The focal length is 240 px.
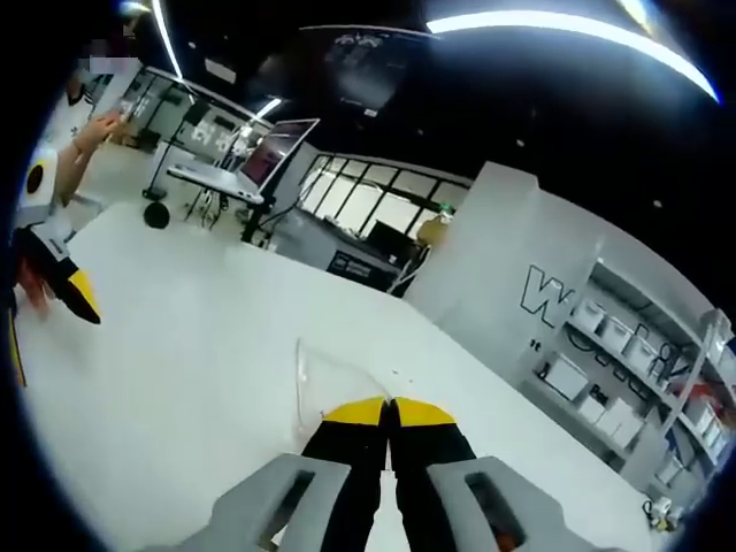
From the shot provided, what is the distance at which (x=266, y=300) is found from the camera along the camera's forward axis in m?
0.392

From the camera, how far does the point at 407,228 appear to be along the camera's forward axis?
159.11 inches

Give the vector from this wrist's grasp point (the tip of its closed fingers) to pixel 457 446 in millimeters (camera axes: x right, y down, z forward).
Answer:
(13, -3, -64)

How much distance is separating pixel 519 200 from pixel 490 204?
37.1 cm

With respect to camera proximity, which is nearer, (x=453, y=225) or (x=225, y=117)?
(x=453, y=225)

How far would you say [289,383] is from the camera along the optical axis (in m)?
0.253

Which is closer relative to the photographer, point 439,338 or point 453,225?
point 439,338

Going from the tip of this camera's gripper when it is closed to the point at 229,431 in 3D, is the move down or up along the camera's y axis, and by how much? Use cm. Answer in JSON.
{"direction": "down", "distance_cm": 6.7}

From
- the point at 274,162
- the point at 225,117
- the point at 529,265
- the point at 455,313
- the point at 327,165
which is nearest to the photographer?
the point at 274,162

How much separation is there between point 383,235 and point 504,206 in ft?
5.793

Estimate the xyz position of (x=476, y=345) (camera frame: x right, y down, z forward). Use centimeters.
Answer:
(103.3, 65.0, 246.5)

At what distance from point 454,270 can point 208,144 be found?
5481mm

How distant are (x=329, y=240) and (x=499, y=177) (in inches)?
87.54

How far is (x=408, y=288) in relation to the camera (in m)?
3.006

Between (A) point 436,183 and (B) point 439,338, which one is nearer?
(B) point 439,338

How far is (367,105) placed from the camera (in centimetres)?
43.9

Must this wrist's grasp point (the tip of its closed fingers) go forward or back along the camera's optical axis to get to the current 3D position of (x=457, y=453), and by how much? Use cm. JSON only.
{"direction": "back", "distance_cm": 6.7}

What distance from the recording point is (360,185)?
4851 mm

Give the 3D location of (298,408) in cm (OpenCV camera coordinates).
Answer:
(-9.0, 13.1, 22.5)

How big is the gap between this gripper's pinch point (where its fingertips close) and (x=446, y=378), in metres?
0.469

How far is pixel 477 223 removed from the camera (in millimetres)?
2677

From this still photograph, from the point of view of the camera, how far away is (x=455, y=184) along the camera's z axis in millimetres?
3679

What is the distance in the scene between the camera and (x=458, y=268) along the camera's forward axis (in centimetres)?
272.7

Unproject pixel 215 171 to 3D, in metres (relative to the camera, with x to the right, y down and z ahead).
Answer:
(-0.488, -0.335, 0.527)

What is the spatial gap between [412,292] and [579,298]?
191.4 centimetres

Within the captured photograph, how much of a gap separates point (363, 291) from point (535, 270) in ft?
7.280

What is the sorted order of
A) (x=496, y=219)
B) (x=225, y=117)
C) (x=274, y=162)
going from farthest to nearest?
(x=225, y=117) > (x=496, y=219) > (x=274, y=162)
